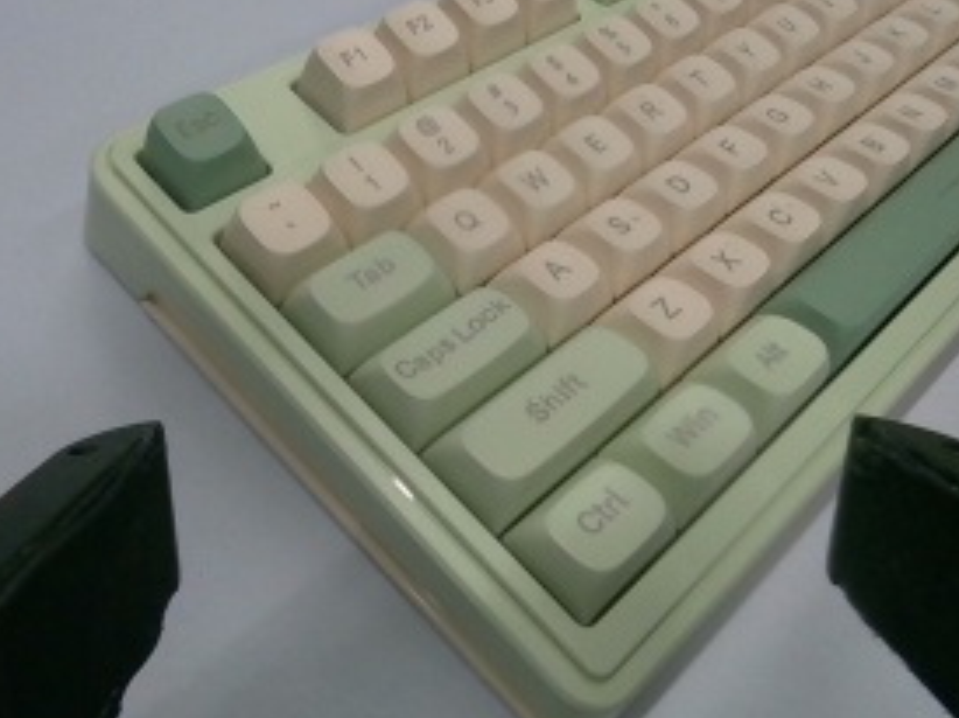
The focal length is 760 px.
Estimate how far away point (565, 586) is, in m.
0.113
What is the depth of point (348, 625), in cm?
13.2
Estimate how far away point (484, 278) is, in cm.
14.3
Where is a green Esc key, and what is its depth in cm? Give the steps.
Position in the image: (197, 155)
Edges: (166, 106), (224, 193)
Apparent span = √((224 - 166)² + (193 - 106)²) = 105 px
Physical span ≈ 1.9 cm
Depth = focal length × physical span / apparent span = 760 × 1.9 / 105 = 13.8 cm
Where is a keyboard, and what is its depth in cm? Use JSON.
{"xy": [568, 239], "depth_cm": 14.8}
